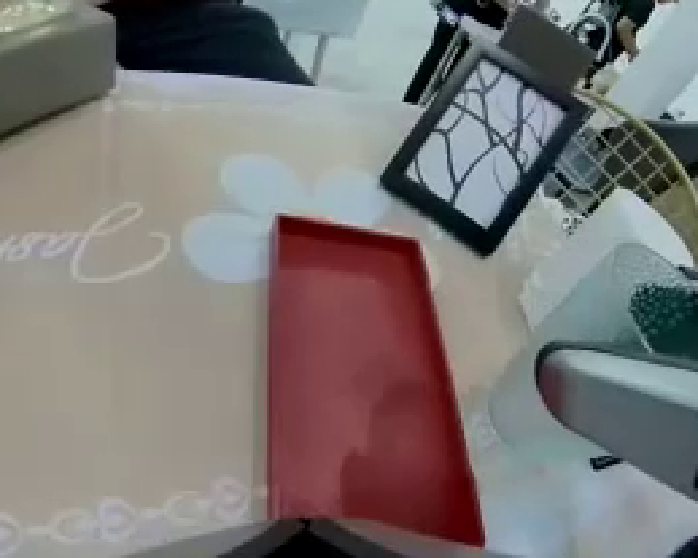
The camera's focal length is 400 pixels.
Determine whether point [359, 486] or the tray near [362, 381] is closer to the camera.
Point [359, 486]
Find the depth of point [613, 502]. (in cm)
22.9 cm
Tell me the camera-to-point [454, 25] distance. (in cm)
176.6 cm
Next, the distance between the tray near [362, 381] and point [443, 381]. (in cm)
4.9 cm
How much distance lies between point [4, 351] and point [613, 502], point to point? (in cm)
37.2 cm
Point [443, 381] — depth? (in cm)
22.9 cm
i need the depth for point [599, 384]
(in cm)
10.9 cm
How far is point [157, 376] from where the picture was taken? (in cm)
17.7 cm
